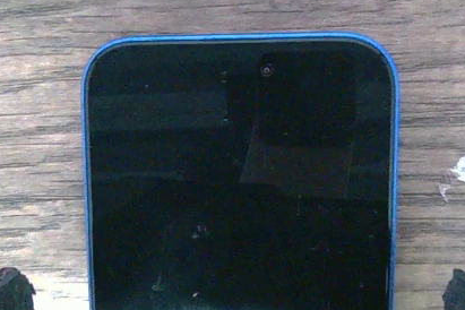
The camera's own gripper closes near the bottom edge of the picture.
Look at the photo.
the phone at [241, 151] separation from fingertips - 0.032 m
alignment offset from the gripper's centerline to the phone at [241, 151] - right: 0.001 m / up: 0.026 m
